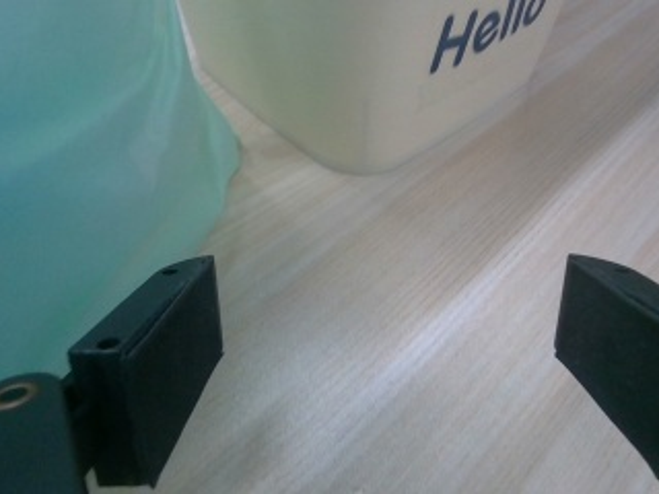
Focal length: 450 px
The scene depth at the point at (318, 81) is 160 millimetres.
In terms of distance to the camera, between the point at (163, 239) and the point at (274, 134) the larger belongs to the point at (274, 134).
The point at (404, 221) lies at a distance from the point at (318, 81) of about 62 millimetres.
